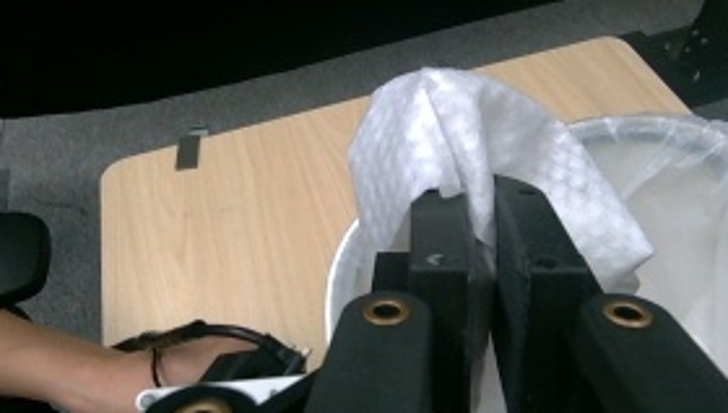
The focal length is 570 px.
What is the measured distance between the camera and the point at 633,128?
24.8 centimetres

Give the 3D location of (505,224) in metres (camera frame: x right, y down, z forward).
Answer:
(0.023, 0.003, 0.090)

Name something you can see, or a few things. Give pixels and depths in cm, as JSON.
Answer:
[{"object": "crumpled white tissue", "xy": [477, 162], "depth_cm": 10.3}]

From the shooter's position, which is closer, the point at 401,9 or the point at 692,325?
the point at 692,325

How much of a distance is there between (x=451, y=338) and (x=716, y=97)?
1.83m

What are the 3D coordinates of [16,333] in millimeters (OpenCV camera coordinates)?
(-222, 81, 386)

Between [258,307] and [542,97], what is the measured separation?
14.42 inches

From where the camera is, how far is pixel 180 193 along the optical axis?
0.56 meters

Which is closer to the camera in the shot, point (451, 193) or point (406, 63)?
point (451, 193)

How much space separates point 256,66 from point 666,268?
1234mm

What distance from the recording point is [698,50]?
1593 mm

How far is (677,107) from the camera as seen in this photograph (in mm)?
577

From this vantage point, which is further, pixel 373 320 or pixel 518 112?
pixel 518 112

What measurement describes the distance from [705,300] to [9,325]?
16.54 inches

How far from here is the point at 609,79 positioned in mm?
607

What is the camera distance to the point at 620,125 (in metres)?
0.25

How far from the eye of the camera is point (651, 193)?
263mm

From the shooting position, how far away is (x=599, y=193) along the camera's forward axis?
0.418ft
